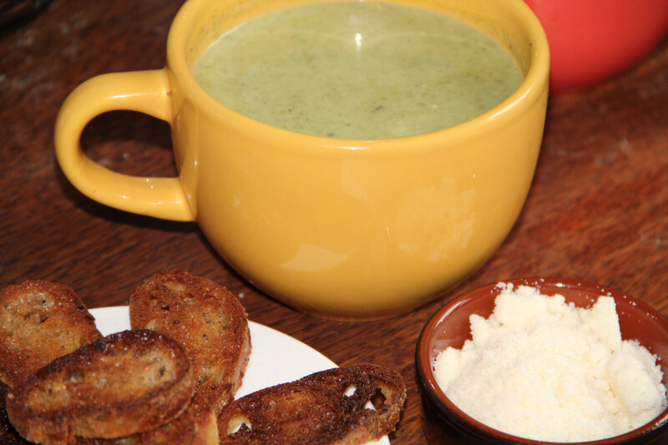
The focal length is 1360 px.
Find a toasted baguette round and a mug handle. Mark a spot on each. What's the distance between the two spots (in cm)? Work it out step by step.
Toasted baguette round: at (318, 409), depth ≈ 40.1 cm
Mug handle: at (101, 177), depth ≈ 44.1 cm
Offset in the image plane ≈ 9.9 cm
Depth offset = 44.1 − 40.1 = 4.0 cm
Total distance = √(offset in the image plane² + depth offset²) = √(9.9² + 4.0²) = 10.7 cm
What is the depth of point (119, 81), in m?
0.422
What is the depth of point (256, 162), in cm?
39.3
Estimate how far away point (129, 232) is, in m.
0.487
